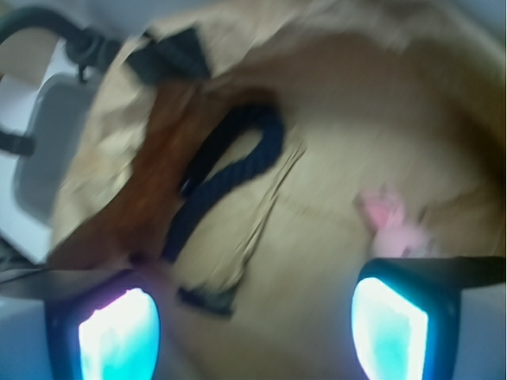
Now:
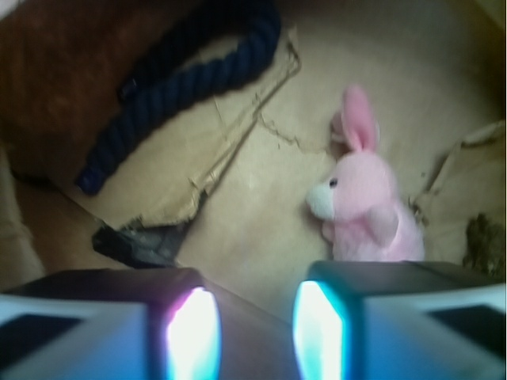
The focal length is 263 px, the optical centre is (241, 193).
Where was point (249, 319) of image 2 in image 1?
[290, 342]
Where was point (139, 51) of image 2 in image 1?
[187, 154]
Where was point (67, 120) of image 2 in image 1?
[148, 212]
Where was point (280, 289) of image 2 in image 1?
[309, 319]
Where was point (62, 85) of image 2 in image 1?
[141, 191]
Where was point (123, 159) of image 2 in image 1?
[189, 235]
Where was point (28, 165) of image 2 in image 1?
[128, 249]
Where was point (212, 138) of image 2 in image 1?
[247, 213]
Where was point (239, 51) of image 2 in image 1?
[257, 152]
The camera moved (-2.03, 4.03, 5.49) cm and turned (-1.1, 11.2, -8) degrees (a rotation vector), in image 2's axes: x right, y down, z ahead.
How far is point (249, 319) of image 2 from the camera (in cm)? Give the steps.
In image 1: (290, 342)
Lens distortion: small
Corrected for the turn = (290, 342) rotated by (1.1, -11.2, 8) degrees = (218, 336)
Shift in x = 218 - 249 = -31 px
Pixels from centre = 218 - 241 = -23 px
Depth = (focal length × move right - pixels from centre × move ahead) / shift = (263 × (-2.03) - (-23) × 5.49) / (-31) = (-533.89 - (-126.27)) / (-31) = -407.62 / (-31) = 13.1 cm
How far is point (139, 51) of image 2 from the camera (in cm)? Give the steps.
In image 1: (187, 154)
Lens distortion: too large to triangulate
Depth by eye ≈ 15.4 cm
